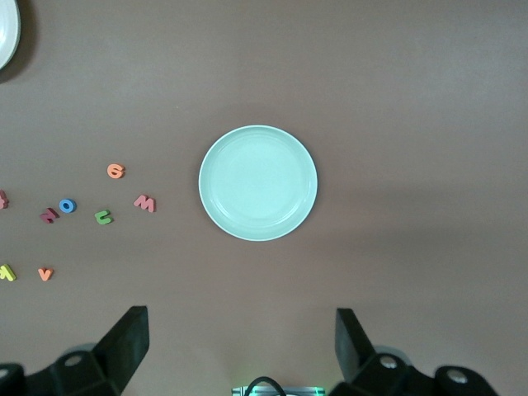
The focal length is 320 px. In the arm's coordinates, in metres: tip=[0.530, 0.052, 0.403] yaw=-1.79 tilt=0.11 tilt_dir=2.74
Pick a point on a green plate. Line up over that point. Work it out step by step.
Green plate: at (257, 182)
Going straight down, the gripper lands at: (262, 182)
Gap right in the image: about -0.008 m
Gap up in the image: about 0.000 m
Image right, in the arm's axes = (cos(yaw), sin(yaw)) = (cos(-1.79), sin(-1.79)) = (-0.217, -0.976)
Image up, in the arm's axes = (-sin(yaw), cos(yaw)) = (0.976, -0.217)
Move = gap right * image right + gap up * image up = -0.008 * (-0.217, -0.976) + 0.000 * (0.976, -0.217) = (0.002, 0.008) m
Goal = tip + move = (0.530, 0.052) + (0.002, 0.008) = (0.532, 0.060) m
Length of the move = sqrt(0.002^2 + 0.008^2) = 0.008 m
Lined up to begin with (within 0.02 m)? 0.008 < 0.02, so yes
